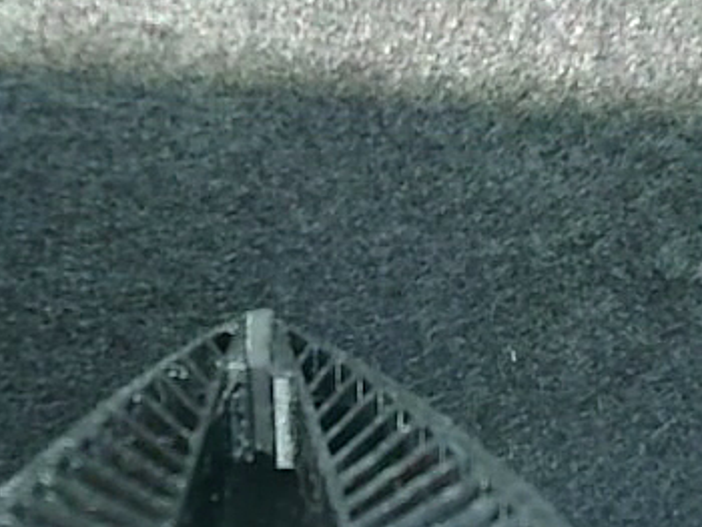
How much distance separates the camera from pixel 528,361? I'd estimate 0.144 meters.
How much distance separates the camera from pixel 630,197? I'd estimate 0.142 meters.
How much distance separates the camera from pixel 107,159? I'd estimate 0.138 meters.
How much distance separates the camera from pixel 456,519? I'd estimate 0.095 meters.
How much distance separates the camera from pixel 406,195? I'd estimate 0.141 meters.
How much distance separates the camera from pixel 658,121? I'd estimate 0.141 meters.
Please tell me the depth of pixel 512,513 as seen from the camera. Somewhere near 0.095 meters.
